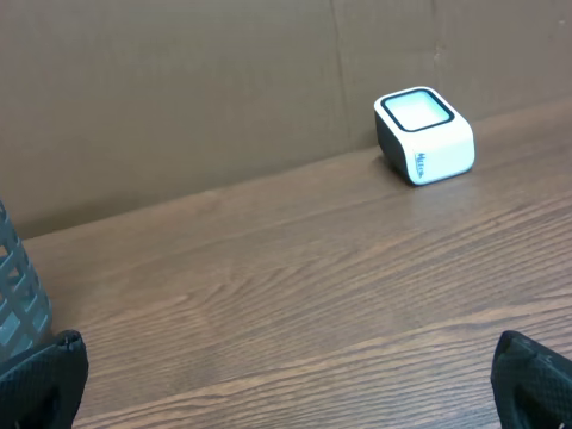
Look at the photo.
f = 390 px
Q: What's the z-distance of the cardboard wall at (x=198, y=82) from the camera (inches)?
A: Measured from the camera, the cardboard wall at (x=198, y=82) is 22.2 in away.
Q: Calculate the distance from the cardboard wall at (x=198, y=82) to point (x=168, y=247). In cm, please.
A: The estimated distance from point (x=168, y=247) to the cardboard wall at (x=198, y=82) is 24.5 cm.
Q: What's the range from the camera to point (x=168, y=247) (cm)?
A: Along the camera's viewing axis, point (x=168, y=247) is 50.0 cm out.
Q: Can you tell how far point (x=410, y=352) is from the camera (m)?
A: Point (x=410, y=352) lies at roughly 0.285 m from the camera.
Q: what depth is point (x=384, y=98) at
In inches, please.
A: Point (x=384, y=98) sits 21.0 in from the camera.
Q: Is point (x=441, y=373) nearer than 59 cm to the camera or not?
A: yes
